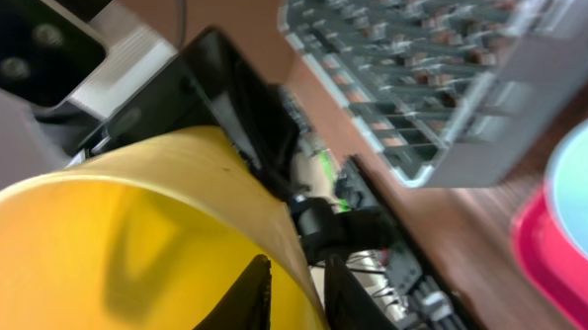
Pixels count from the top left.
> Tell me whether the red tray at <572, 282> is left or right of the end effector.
right
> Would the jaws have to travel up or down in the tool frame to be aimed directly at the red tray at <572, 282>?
down
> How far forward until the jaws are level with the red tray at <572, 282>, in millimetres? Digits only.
136
